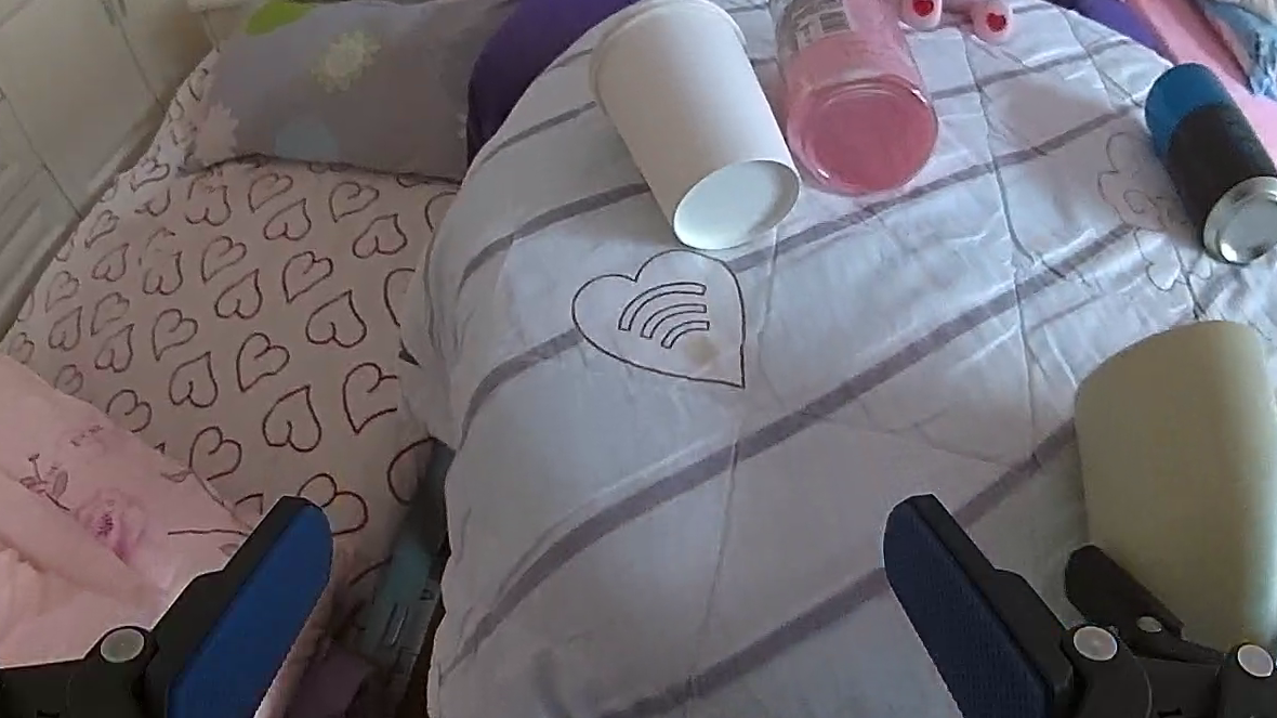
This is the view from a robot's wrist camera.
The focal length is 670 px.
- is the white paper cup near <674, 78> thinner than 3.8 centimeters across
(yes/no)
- No.
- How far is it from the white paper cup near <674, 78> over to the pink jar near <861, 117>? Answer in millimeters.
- 80 millimeters.
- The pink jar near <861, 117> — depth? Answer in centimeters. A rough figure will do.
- 25 centimeters.
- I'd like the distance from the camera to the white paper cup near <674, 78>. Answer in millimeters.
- 248 millimeters.
